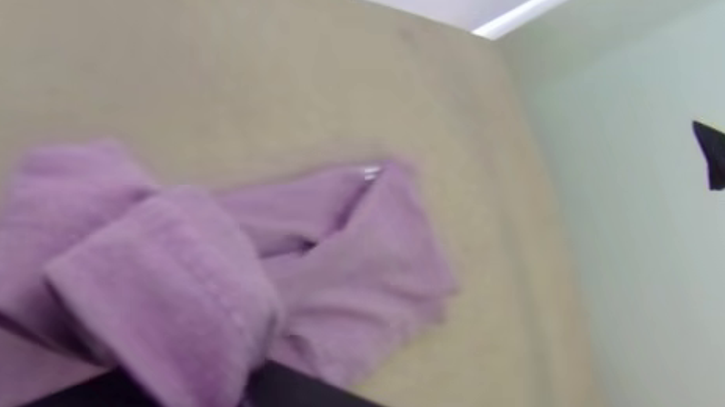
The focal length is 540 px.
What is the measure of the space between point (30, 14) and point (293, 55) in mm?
233

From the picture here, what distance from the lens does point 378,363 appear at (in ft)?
1.36

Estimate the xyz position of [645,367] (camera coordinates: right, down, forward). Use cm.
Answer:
(65.7, 34.0, 105.0)

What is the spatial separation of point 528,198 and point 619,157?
1.481 feet

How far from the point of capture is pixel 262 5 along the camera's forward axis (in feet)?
1.49

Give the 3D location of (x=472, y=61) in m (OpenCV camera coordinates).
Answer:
(0.170, -0.204, 0.773)

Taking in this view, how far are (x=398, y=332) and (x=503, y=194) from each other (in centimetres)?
32.6

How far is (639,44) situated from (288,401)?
3.845 ft

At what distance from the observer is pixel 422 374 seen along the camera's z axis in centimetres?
45.9

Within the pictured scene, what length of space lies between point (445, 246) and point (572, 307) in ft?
1.22

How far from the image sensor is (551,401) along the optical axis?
2.184ft

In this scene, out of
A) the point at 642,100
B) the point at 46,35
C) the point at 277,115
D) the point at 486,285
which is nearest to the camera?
the point at 46,35

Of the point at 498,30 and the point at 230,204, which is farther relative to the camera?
the point at 498,30

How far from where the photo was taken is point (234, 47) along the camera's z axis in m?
0.41

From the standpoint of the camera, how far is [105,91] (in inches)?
12.16

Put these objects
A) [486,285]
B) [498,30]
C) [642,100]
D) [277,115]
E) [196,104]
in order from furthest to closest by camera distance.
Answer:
[498,30]
[642,100]
[486,285]
[277,115]
[196,104]

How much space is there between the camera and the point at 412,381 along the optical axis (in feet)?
1.47

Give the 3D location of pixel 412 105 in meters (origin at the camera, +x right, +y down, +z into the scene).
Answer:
(0.058, -0.106, 0.588)

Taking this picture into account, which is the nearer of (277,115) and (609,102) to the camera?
(277,115)

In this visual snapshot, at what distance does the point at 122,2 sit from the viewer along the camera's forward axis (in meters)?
0.34

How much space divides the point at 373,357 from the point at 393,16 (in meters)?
0.41

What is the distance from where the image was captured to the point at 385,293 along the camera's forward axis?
0.43m

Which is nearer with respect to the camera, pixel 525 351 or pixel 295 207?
pixel 295 207
